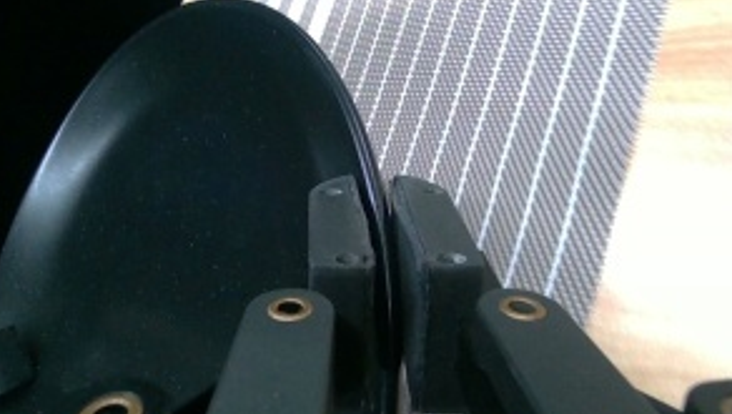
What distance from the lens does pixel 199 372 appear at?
0.166m

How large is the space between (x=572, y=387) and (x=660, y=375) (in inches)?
3.90

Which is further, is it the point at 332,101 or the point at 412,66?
the point at 412,66

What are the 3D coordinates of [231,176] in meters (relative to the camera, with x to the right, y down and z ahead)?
(-0.045, -0.010, 0.178)

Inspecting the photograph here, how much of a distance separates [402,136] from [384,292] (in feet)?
0.434

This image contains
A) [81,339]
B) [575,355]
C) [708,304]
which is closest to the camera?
[575,355]

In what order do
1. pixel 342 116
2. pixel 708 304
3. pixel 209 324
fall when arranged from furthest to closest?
pixel 209 324
pixel 708 304
pixel 342 116

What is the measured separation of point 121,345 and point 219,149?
81 millimetres

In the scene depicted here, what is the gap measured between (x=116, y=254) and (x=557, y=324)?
186mm

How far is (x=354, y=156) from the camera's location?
111 millimetres

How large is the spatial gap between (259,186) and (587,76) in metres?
0.110

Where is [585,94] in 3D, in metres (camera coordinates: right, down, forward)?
(0.069, -0.036, 0.175)

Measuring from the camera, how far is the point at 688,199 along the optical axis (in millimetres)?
149

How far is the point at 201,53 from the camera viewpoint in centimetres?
18.3

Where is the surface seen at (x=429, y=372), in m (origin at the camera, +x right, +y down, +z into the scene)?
(0.009, 0.024, 0.080)

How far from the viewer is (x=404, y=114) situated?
21.7cm

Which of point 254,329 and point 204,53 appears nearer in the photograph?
point 254,329

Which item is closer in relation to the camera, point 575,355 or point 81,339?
point 575,355

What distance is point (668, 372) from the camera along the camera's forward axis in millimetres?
140

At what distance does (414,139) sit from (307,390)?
0.532 feet

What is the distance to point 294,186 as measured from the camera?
154mm

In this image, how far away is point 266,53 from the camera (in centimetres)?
16.0

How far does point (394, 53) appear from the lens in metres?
0.231
